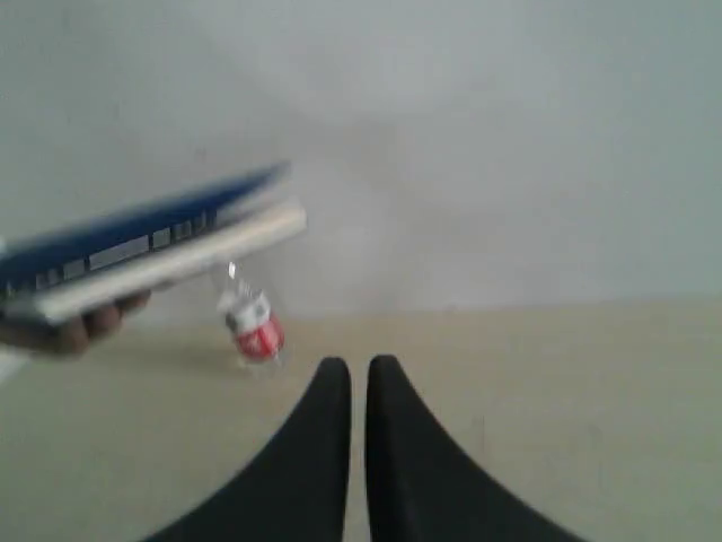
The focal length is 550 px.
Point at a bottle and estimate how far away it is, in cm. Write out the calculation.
Location: (252, 322)
Endpoints: (227, 325), (271, 307)
Size in the image = √((271 − 227)² + (325 − 307)²) = 48 px
Actual size ≈ 6.5 cm
Depth = focal length × actual size / size in the image = 550 × 6.5 / 48 = 74.5 cm
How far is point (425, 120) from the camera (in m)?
0.658
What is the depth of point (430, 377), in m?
0.696
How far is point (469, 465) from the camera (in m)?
0.077
